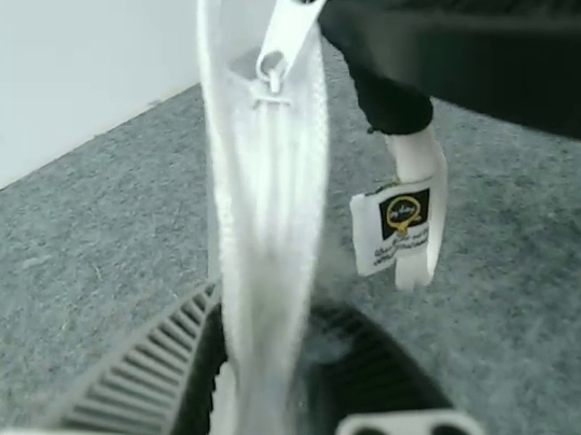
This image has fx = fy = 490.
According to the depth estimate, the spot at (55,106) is 41.4 cm from the camera.
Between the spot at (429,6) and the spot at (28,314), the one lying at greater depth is the spot at (28,314).
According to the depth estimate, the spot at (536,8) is 6.9 cm from the camera.
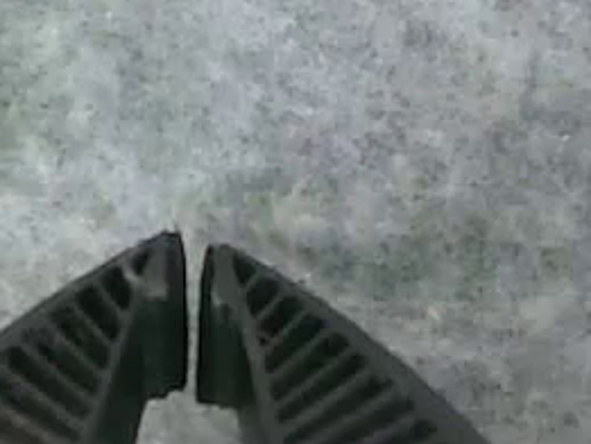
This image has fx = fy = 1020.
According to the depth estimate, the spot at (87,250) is 13.7 cm from the camera.
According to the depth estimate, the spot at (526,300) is 14.0 cm from the camera.
